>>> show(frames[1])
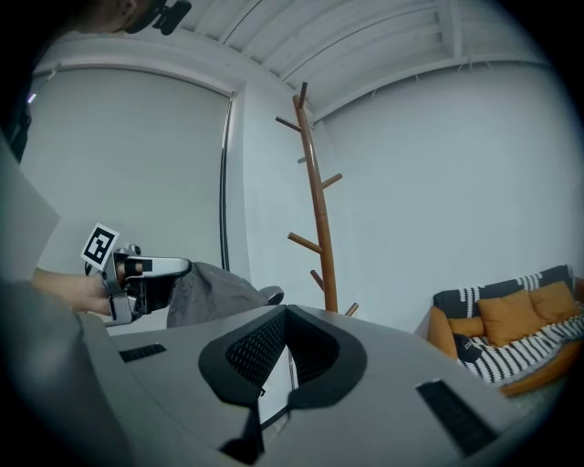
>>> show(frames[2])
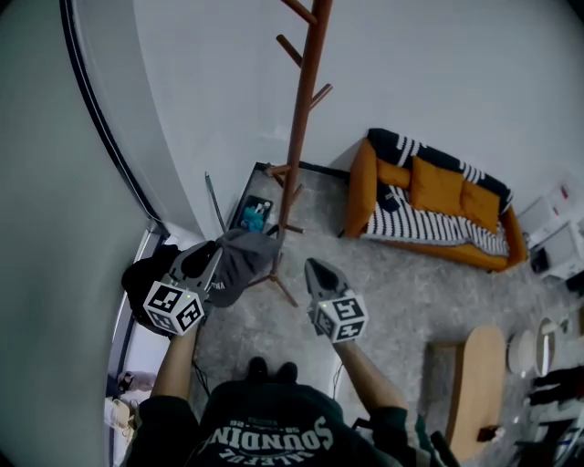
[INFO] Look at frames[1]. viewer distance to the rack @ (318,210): 34 cm
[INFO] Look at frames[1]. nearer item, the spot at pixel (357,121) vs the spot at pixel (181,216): the spot at pixel (181,216)
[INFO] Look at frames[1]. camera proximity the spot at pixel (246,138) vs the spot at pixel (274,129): the spot at pixel (246,138)
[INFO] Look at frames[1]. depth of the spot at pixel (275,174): 80 cm
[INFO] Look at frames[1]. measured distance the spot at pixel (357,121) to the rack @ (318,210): 148 cm
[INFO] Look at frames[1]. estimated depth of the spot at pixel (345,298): 118 cm
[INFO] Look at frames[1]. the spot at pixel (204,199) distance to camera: 69 cm
